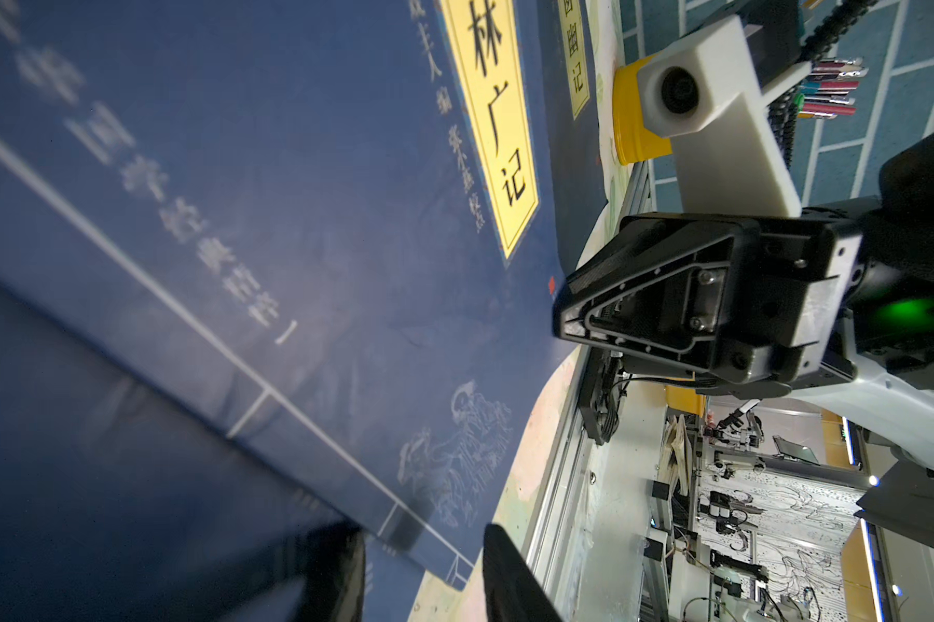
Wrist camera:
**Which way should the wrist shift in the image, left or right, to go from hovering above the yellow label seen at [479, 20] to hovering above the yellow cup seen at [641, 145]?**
Right

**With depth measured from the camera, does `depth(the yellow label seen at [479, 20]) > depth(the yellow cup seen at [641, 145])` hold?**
No

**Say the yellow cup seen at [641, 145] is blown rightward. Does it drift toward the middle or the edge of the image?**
The edge

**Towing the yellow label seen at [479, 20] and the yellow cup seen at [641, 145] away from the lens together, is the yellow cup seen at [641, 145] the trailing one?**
No

